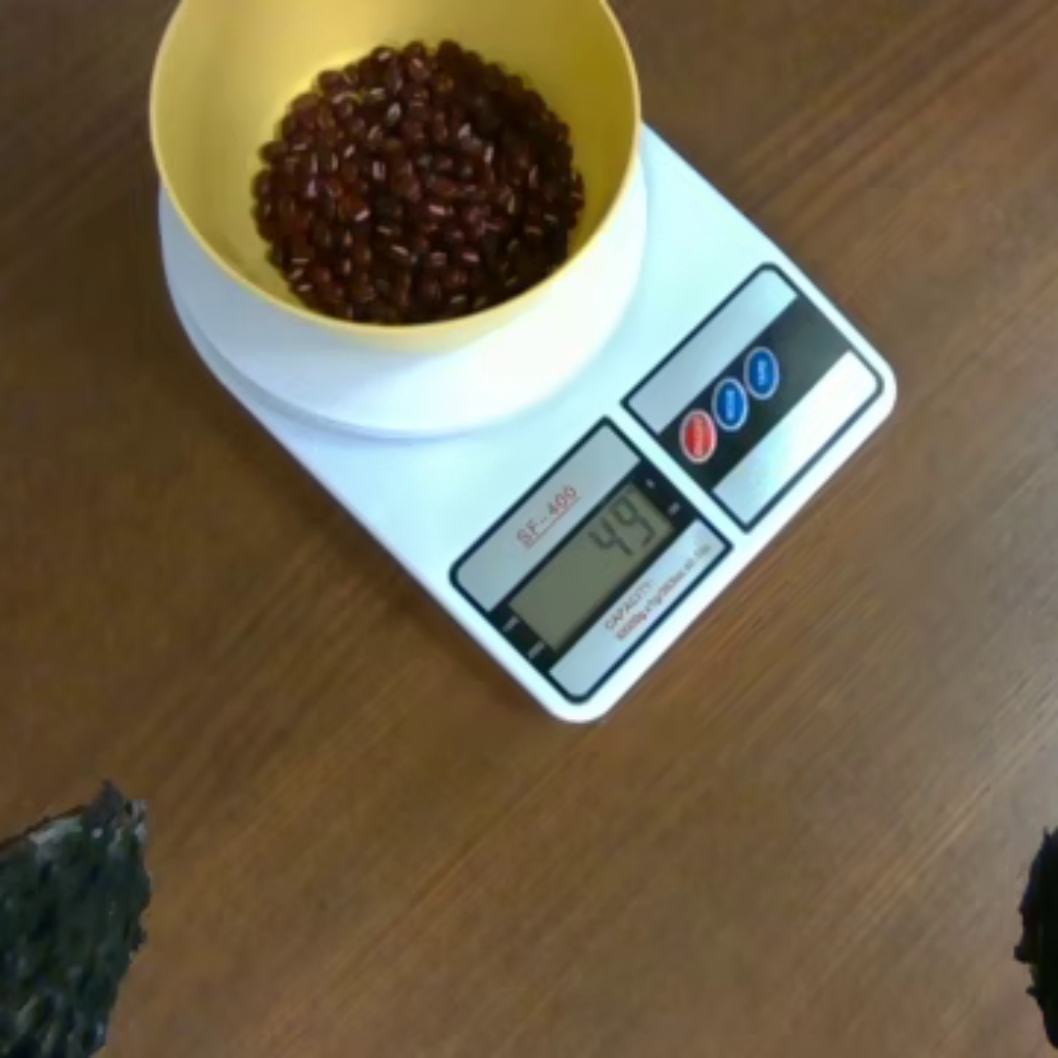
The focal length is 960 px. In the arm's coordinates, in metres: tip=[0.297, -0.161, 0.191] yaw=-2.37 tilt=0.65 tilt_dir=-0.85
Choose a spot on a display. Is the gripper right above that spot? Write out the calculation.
Display: pixel (621, 533)
Spot straight below the gripper: (570, 770)
Error right in the image ≈ 0.014 m
Error up in the image ≈ 0.070 m
Image right, in the arm's axes = (cos(yaw), sin(yaw)) = (cos(-2.37), sin(-2.37)) = (-0.717, -0.697)
Image up, in the arm's axes = (-sin(yaw), cos(yaw)) = (0.697, -0.717)
Move = error right × image right + error up × image up = 0.014 × (-0.717, -0.697) + 0.070 × (0.697, -0.717) = (0.039, -0.060) m
Goal = tip + move = (0.297, -0.161) + (0.039, -0.060) = (0.336, -0.221) m
Distance to move = √(0.039² + (-0.060)²) = 0.072 m
Lined up (within 0.02 m)? 0.072 ≥ 0.02, so no
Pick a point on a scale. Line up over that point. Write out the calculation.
Scale: pixel (571, 465)
Spot straight below the gripper: (570, 770)
Error right in the image ≈ -0.002 m
Error up in the image ≈ 0.090 m
Image right, in the arm's axes = (cos(yaw), sin(yaw)) = (cos(-2.37), sin(-2.37)) = (-0.717, -0.697)
Image up, in the arm's axes = (-sin(yaw), cos(yaw)) = (0.697, -0.717)
Move = error right × image right + error up × image up = -0.002 × (-0.717, -0.697) + 0.090 × (0.697, -0.717) = (0.064, -0.063) m
Goal = tip + move = (0.297, -0.161) + (0.064, -0.063) = (0.361, -0.224) m
Distance to move = √(0.064² + (-0.063)²) = 0.090 m
Lined up before moving (within 0.02 m)? 0.090 ≥ 0.02, so no
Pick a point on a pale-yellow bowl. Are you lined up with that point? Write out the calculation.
Pale-yellow bowl: pixel (242, 57)
Spot straight below the gripper: (570, 770)
Error right in the image ≈ -0.091 m
Error up in the image ≈ 0.188 m
Image right, in the arm's axes = (cos(yaw), sin(yaw)) = (cos(-2.37), sin(-2.37)) = (-0.717, -0.697)
Image up, in the arm's axes = (-sin(yaw), cos(yaw)) = (0.697, -0.717)
Move = error right × image right + error up × image up = -0.091 × (-0.717, -0.697) + 0.188 × (0.697, -0.717) = (0.196, -0.071) m
Goal = tip + move = (0.297, -0.161) + (0.196, -0.071) = (0.493, -0.232) m
Distance to move = √(0.196² + (-0.071)²) = 0.208 m
Lined up (within 0.02 m)? 0.208 ≥ 0.02, so no
